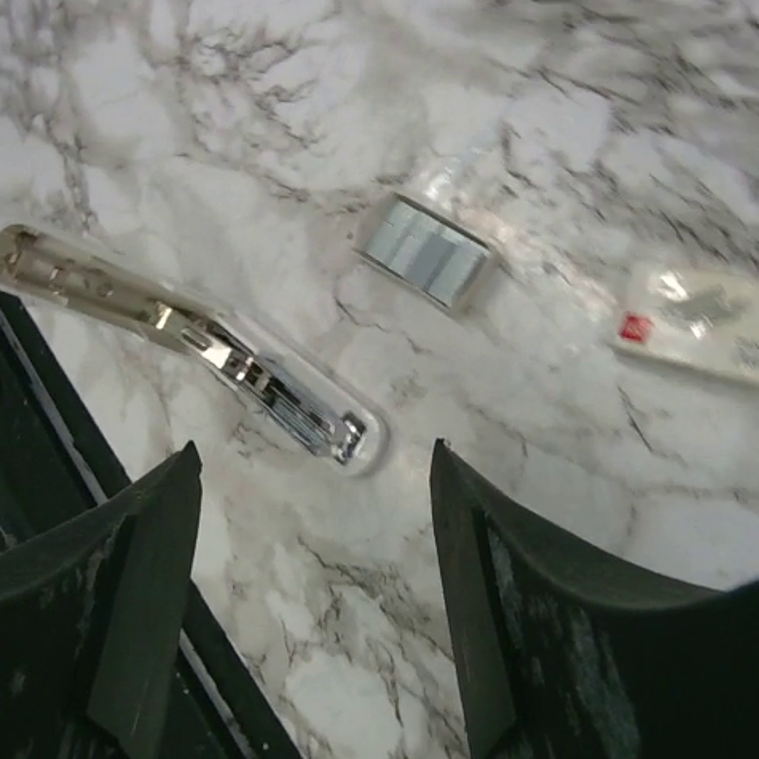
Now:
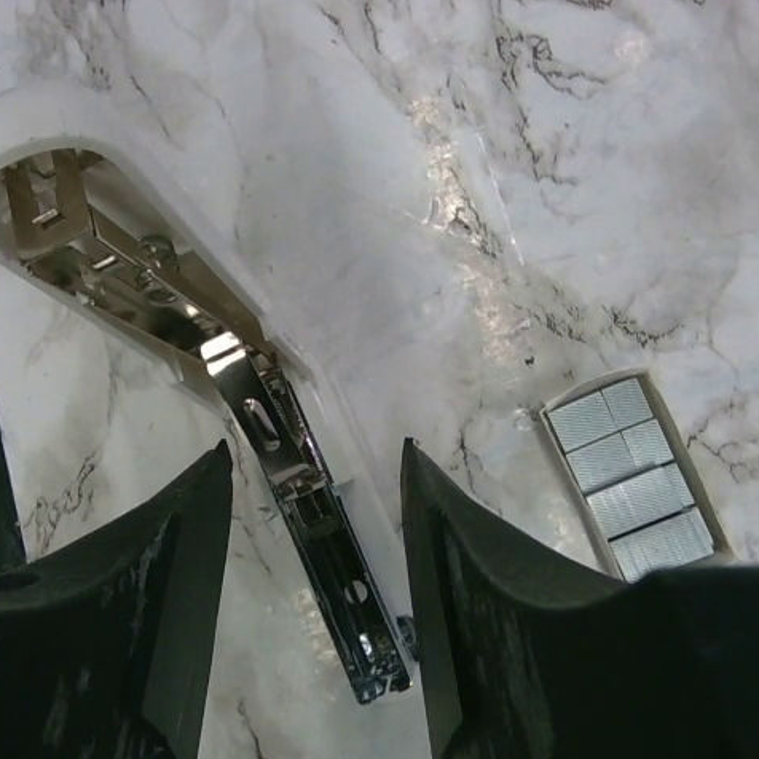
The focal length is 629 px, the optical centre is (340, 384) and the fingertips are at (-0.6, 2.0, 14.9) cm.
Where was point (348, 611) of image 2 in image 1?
[301, 422]
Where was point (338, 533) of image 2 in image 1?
[269, 378]
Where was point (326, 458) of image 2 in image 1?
[250, 347]
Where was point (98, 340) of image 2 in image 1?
[147, 384]
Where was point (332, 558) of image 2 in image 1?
[281, 399]
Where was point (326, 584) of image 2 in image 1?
[285, 417]
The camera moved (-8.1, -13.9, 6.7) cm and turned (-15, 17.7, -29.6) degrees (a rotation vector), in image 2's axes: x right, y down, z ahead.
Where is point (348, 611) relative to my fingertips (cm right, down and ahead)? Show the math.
Match in image 1: (301, 422)
Lens distortion: small
Corrected for the turn = (301, 422) rotated by (15, -17.7, 29.6) degrees = (129, 178)
Parallax in y = 178 − 611 = -433 px
Pixels from centre = 178 − 384 = -206 px
Depth = (focal length × move down − pixels from centre × move ahead) / parallax = (629 × (-13.9) − (-206) × 6.7) / (-433) = (-8743.1 − (-1380.2)) / (-433) = -7362.9 / (-433) = 17.0 cm
Right of the camera = (x − centre x) × depth / focal length = (348 − 340) × 17.0 / 629 = 0.2 cm
Down from the camera = (y − centre y) × depth / focal length = (611 − 384) × 17.0 / 629 = 6.1 cm
From the fingertips = (right, down, depth) − fingertips = (0.2, 6.1, 17.0) − (-0.6, 2.0, 14.9) = (0.8, 4.1, 2.1) cm
Would closing now pinch that exact spot? no
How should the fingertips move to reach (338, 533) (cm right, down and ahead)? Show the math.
Match in image 1: (269, 378)
Lens distortion: small
Corrected for the turn = (269, 378) rotated by (15, -17.7, 29.6) degrees = (118, 114)
Parallax in y = 114 − 533 = -419 px
Pixels from centre = 114 − 384 = -270 px
Depth = (focal length × move down − pixels from centre × move ahead) / parallax = (629 × (-13.9) − (-270) × 6.7) / (-419) = (-8743.1 − (-1809)) / (-419) = -6934.1 / (-419) = 16.5 cm
Right of the camera = (x − centre x) × depth / focal length = (338 − 340) × 16.5 / 629 = -0.1 cm
Down from the camera = (y − centre y) × depth / focal length = (533 − 384) × 16.5 / 629 = 3.9 cm
From the fingertips = (right, down, depth) − fingertips = (-0.1, 3.9, 16.5) − (-0.6, 2.0, 14.9) = (0.5, 1.9, 1.6) cm
Would closing now pinch that exact spot? no
